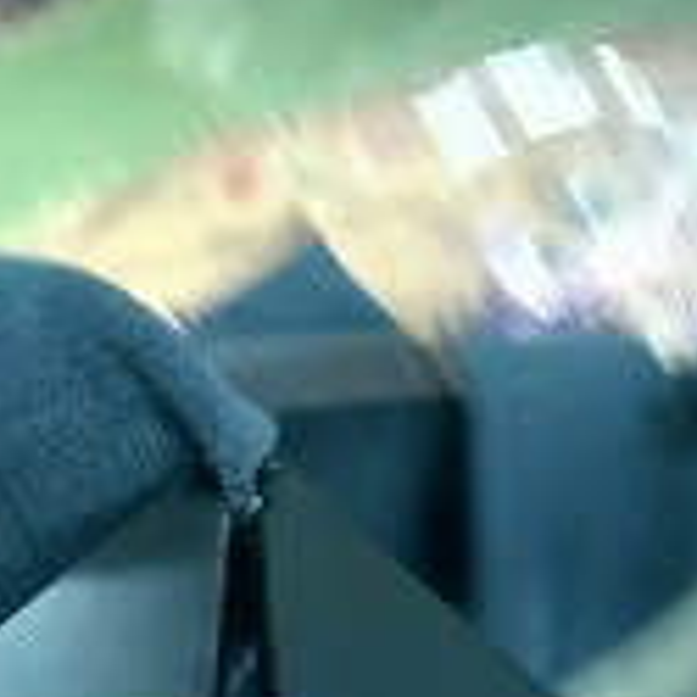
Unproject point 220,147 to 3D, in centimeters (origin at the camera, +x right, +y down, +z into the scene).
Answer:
(-5.8, -9.2, 60.7)

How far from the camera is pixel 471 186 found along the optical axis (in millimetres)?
687

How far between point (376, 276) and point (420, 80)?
0.13 m

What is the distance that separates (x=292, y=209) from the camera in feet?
2.02

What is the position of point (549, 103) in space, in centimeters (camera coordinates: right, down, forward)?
(11.1, -13.6, 75.0)

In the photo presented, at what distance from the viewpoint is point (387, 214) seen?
0.65 meters

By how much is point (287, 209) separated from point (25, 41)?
0.459 ft

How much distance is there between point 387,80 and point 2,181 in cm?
23.3

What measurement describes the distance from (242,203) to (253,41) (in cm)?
9.9

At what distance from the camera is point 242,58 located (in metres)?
0.64

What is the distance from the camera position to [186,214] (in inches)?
22.81

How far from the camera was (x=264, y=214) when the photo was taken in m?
0.60

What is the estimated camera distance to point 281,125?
0.64 m

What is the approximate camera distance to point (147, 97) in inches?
23.44

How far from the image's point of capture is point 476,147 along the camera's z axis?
0.70m

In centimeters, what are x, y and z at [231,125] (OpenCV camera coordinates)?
(-5.4, -10.4, 61.7)
